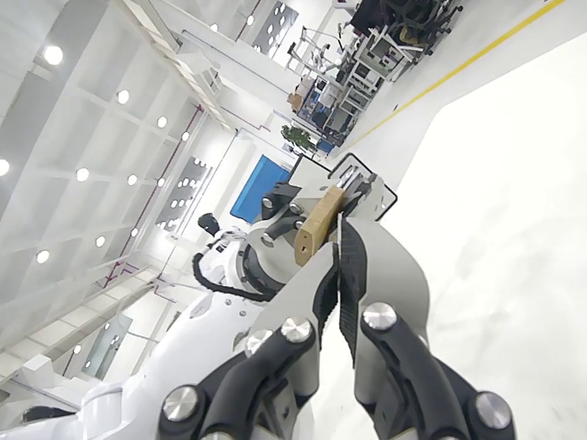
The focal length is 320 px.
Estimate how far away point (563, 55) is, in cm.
33.9
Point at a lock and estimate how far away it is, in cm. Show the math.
Pixel: (316, 224)
Opposite edges: (294, 254), (360, 172)
Apparent size = √((360 - 294)² + (254 - 172)²) = 105 px
Real size ≈ 5.8 cm
Depth = focal length × real size / apparent size = 320 × 5.8 / 105 = 17.7 cm
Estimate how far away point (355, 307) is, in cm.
10.2
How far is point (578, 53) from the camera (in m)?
0.31
